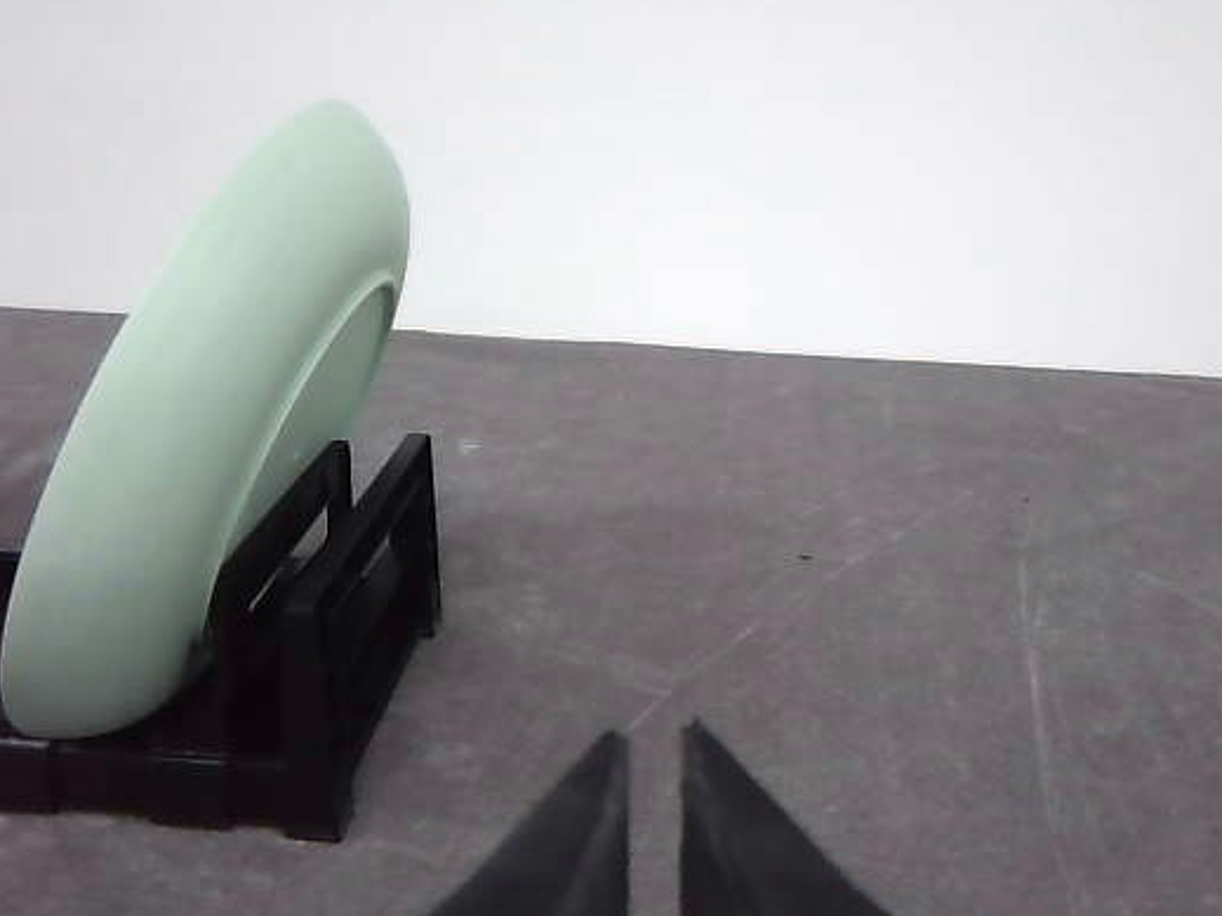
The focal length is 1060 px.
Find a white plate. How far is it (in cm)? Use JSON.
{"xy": [243, 366], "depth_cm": 24.0}
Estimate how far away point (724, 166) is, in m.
0.682
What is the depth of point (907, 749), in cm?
35.4
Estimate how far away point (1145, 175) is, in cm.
67.1
